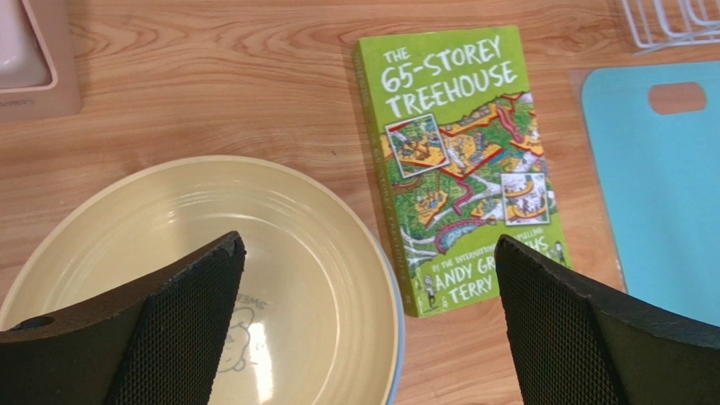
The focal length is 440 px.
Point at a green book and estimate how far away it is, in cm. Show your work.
Position in the image: (442, 79)
Opposite edges: (430, 32), (489, 297)
Span in the image = sqrt((489 - 430)^2 + (297 - 32)^2) = 271 px
Real span: about 19.5 cm
Depth = focal length * real span / span in the image = 440 * 19.5 / 271 = 31.7 cm
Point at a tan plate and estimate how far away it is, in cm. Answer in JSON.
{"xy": [308, 357], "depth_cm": 27.1}
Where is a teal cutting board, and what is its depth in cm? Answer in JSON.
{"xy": [694, 189], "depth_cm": 41.8}
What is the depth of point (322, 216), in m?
0.273
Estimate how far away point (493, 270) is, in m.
0.307
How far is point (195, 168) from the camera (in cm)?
23.0
